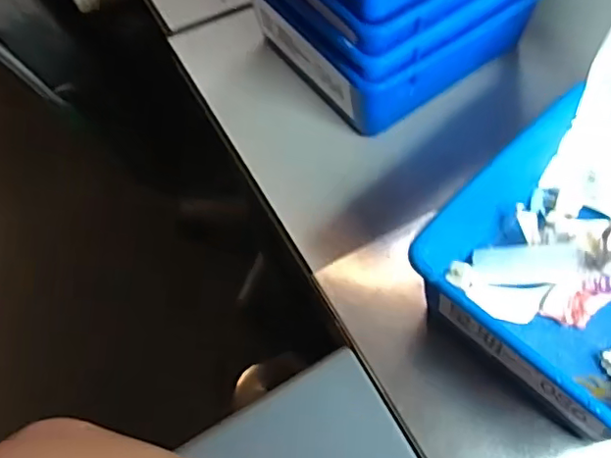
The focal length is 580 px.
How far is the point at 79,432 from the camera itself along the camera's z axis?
0.329 m

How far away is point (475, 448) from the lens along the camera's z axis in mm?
307

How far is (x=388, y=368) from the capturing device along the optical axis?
33.7 centimetres

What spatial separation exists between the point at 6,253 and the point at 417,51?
1.181m

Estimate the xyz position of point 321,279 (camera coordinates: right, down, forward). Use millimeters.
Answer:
(12, 34, 371)

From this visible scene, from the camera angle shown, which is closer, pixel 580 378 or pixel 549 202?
pixel 580 378

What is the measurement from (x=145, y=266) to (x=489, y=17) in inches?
45.40

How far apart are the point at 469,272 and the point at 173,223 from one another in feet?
3.715

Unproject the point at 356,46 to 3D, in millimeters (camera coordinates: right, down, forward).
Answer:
(33, -103, 354)

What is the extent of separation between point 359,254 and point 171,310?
1100 mm

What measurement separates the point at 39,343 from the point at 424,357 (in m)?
1.190

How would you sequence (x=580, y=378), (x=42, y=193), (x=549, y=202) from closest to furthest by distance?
(x=580, y=378) → (x=549, y=202) → (x=42, y=193)

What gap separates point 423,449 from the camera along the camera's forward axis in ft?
1.025

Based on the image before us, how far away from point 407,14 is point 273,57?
0.160m

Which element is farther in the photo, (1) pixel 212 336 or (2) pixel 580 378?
(1) pixel 212 336

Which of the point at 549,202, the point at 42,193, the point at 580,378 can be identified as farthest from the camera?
the point at 42,193

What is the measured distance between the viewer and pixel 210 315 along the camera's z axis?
140.3 centimetres

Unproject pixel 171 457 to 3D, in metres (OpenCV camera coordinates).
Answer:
(-0.073, 0.128, 0.322)

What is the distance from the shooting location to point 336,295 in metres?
0.364

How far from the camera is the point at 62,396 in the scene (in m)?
1.318

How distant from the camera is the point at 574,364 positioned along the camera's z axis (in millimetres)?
317

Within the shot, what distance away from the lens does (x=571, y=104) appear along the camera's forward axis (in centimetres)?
35.3

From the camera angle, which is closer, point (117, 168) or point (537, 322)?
point (537, 322)
